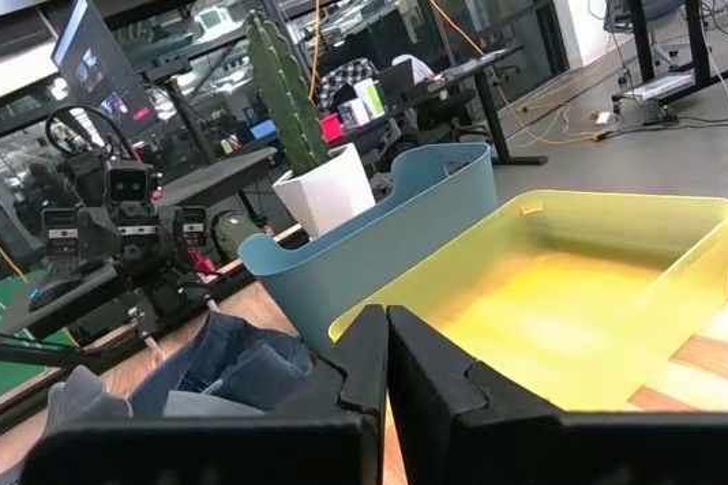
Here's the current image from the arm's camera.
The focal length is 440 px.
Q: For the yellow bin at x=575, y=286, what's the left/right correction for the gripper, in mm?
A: 189 millimeters to the right
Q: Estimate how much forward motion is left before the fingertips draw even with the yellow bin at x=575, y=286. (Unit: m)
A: roughly 0.256 meters
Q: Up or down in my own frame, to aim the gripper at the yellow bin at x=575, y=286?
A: down
